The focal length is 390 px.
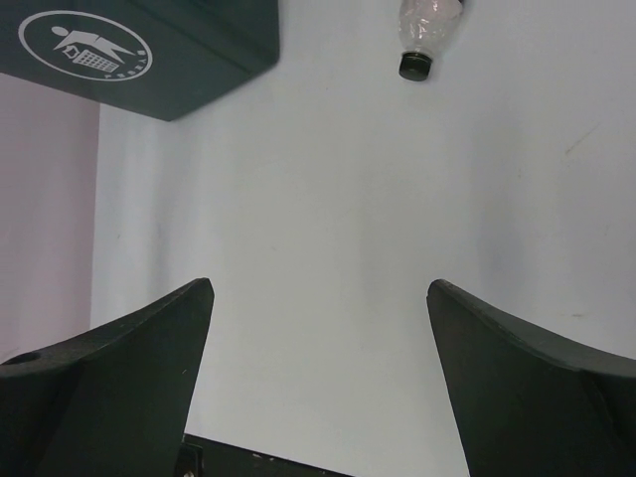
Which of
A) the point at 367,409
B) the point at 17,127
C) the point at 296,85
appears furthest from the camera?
the point at 17,127

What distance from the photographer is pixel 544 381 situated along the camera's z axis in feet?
0.23

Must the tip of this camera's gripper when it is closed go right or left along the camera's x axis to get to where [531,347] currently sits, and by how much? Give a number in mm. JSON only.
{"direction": "right", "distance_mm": 45}

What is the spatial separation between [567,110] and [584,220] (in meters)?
0.09

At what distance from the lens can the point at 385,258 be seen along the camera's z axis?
0.41 metres

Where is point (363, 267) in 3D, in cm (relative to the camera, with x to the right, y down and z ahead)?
(4.4, 2.9, 42.4)

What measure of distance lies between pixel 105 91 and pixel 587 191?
1.940ft

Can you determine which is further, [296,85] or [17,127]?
[17,127]

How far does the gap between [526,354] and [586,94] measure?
12.92 inches

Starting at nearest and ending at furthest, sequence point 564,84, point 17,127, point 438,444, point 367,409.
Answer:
point 564,84 < point 438,444 < point 367,409 < point 17,127

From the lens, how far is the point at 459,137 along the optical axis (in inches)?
14.71

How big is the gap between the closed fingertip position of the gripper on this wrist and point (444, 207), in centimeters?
26.2

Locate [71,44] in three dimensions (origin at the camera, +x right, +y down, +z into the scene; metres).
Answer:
(-0.283, -0.222, 0.432)

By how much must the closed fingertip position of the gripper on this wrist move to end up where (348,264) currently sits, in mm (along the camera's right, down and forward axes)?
(30, 9, 286)

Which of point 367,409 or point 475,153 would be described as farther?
point 367,409

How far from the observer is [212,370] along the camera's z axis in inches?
21.83

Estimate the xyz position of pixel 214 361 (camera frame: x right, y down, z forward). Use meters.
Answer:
(-0.155, 0.171, 0.553)

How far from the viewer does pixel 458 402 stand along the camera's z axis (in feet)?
0.39

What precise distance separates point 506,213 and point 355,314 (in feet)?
0.60

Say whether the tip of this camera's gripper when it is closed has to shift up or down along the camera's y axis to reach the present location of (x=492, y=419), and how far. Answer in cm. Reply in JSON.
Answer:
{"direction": "down", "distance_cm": 2.6}

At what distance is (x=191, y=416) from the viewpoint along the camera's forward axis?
57.2 centimetres

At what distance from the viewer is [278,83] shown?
526 mm

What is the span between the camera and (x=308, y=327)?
1.512 ft

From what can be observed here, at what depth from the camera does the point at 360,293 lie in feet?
1.39

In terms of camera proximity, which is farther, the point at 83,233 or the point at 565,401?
the point at 83,233

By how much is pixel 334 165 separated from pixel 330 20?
190mm

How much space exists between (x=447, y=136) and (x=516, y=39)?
0.335 ft
